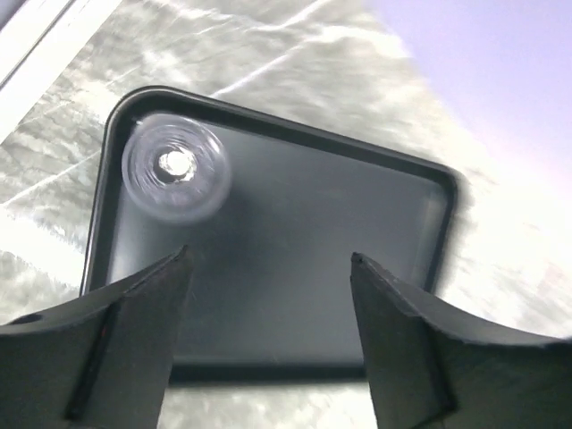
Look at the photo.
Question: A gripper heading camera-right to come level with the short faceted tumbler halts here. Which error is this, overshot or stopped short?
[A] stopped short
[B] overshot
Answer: [B] overshot

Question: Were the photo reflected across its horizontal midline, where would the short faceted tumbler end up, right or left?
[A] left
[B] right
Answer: [A] left

